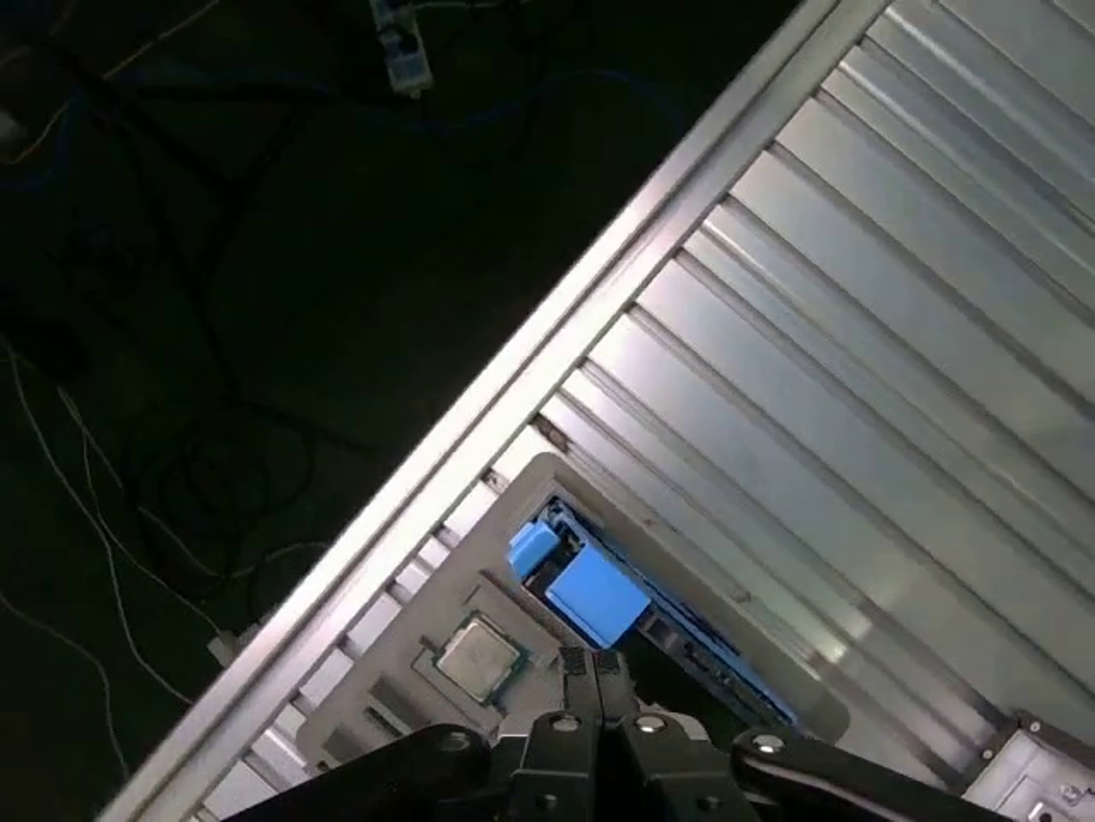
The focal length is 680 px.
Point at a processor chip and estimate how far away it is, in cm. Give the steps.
Pixel: (476, 658)
Edges: (452, 638), (504, 680)
Size in pixels = √((504 - 452)² + (680 - 638)²) = 67 px
Real size ≈ 3.4 cm
Distance from the camera = focal length × real size / size in pixels = 680 × 3.4 / 67 = 34.5 cm
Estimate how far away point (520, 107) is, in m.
1.222
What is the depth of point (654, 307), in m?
0.368
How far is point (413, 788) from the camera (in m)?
0.094
